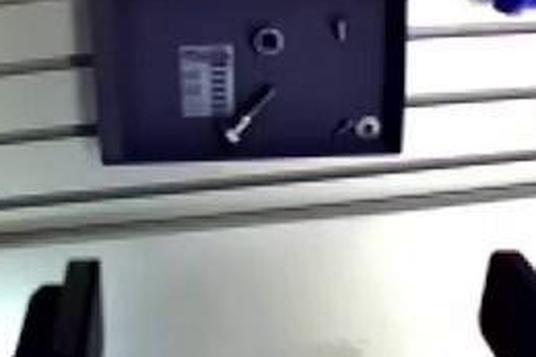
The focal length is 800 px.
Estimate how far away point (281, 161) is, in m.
0.569
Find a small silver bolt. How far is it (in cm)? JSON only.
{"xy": [250, 118], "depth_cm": 54.3}
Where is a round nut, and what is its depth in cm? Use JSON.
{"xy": [271, 38], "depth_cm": 52.9}
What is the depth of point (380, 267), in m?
0.585
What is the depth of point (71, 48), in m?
0.541
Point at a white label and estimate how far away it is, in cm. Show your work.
Location: (205, 77)
Endpoints: (206, 46), (206, 116)
Apparent size = 116 - 46 = 70 px
True size ≈ 4.9 cm
Depth = focal length · true size / apparent size = 800 · 4.9 / 70 = 56.0 cm
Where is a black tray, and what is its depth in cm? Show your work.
Location: (130, 128)
Endpoints: (93, 70), (404, 58)
Apparent size = √((404 - 93)² + (70 - 58)²) = 311 px
True size ≈ 21.2 cm
Depth = focal length · true size / apparent size = 800 · 21.2 / 311 = 54.5 cm
